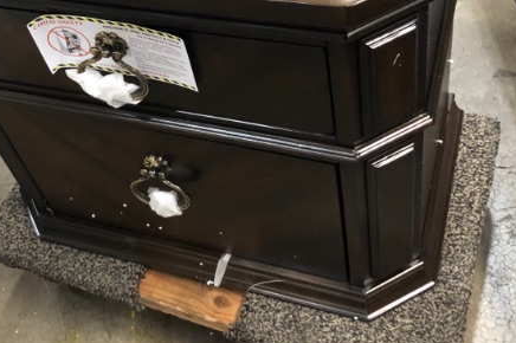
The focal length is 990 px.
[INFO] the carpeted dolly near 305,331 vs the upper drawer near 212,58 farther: carpeted dolly
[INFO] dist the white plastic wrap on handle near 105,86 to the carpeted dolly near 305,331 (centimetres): 42
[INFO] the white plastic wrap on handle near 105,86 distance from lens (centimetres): 102
